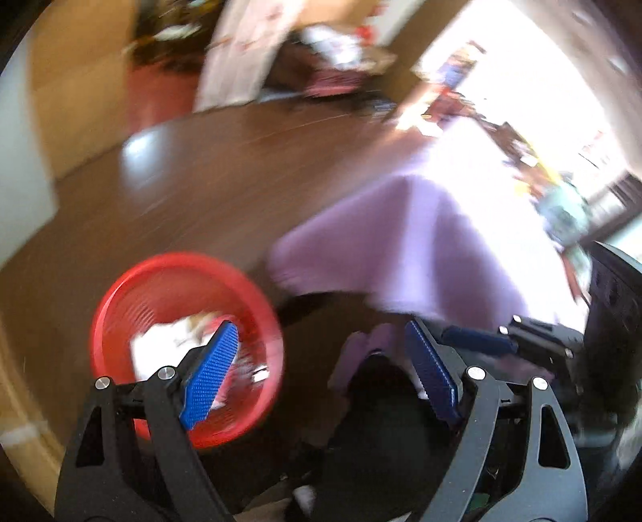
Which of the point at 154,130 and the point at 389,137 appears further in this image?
the point at 389,137

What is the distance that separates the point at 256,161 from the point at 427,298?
1.201 metres

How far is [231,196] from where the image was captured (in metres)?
1.028

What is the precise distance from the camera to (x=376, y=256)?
22.1 centimetres

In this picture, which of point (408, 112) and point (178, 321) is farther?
point (408, 112)

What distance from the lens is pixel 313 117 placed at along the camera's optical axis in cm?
166.5

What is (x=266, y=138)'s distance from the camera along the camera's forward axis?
132.1cm

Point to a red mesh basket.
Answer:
(180, 259)

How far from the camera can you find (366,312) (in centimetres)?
102.6

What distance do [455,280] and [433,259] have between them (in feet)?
0.101

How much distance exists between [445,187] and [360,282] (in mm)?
128

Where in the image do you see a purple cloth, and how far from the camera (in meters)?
[401,249], 0.202 meters

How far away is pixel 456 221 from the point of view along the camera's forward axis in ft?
0.655

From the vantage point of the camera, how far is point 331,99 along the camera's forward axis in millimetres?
2001

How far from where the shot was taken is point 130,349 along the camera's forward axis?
22.7 cm

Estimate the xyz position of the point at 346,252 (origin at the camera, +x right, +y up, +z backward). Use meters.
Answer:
(0.025, 0.004, -0.250)

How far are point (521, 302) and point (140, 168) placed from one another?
137.1 centimetres

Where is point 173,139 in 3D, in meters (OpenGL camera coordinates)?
(-0.818, 0.647, -1.069)

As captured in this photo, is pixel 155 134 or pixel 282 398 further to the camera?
pixel 155 134
